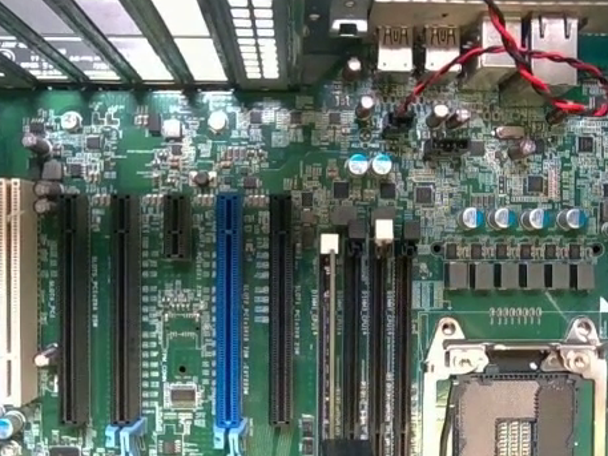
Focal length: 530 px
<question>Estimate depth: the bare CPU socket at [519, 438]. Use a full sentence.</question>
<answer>The distance between the lens and the bare CPU socket at [519, 438] is 0.208 metres.</answer>
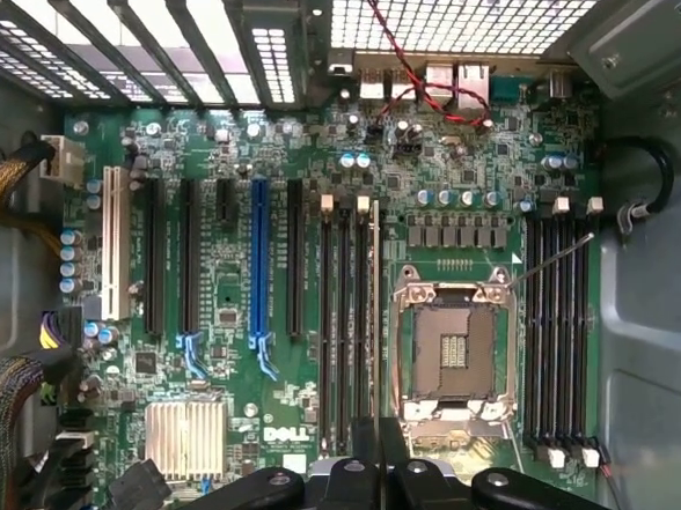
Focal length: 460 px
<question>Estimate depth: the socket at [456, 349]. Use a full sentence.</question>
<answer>The distance between the lens and the socket at [456, 349] is 0.274 metres.</answer>
